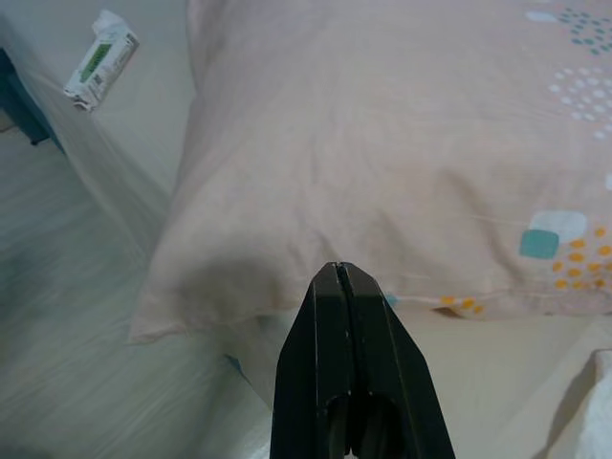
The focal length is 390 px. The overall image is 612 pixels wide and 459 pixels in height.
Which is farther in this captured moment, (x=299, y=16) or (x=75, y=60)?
(x=75, y=60)

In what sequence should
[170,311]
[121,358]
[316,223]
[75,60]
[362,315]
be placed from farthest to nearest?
[121,358]
[75,60]
[170,311]
[316,223]
[362,315]

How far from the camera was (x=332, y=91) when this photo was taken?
0.775 ft

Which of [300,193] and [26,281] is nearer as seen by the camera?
[300,193]

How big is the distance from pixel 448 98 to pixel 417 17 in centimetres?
8.1

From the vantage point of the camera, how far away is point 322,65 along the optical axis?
247 mm

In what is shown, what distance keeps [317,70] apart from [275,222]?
104 millimetres

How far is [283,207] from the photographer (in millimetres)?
217

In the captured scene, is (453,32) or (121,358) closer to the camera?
(453,32)

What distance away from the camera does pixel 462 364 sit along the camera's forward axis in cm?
29.4

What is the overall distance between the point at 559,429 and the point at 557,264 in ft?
0.467

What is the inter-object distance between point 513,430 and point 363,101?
25.7cm

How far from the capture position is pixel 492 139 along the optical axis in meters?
0.223

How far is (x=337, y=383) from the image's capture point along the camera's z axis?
0.066 meters

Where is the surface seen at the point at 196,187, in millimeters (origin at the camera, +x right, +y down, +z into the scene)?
(-66, -24, 231)

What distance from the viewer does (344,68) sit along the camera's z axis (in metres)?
0.244

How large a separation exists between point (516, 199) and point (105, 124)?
42.9cm

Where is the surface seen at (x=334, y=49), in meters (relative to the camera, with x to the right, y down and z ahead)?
(0.018, -0.118, 0.253)

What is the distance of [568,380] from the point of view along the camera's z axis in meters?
0.301

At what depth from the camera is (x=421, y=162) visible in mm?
218

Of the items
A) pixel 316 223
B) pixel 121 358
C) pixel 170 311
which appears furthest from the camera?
pixel 121 358

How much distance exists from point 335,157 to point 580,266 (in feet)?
0.530

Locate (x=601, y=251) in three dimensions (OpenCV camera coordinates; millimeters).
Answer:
(174, 13, 226)
